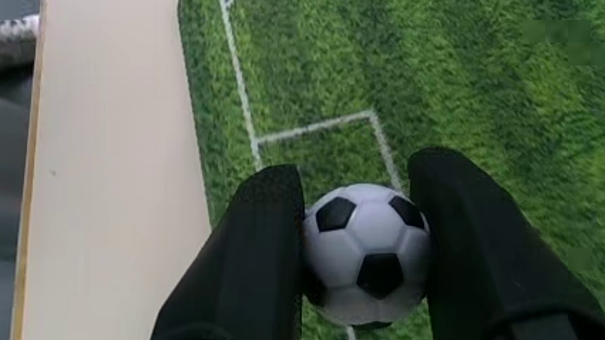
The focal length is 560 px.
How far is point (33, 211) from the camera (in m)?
0.13
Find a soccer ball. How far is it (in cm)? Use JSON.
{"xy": [367, 253], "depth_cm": 8.0}
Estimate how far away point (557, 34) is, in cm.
14.9
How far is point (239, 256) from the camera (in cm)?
6.9
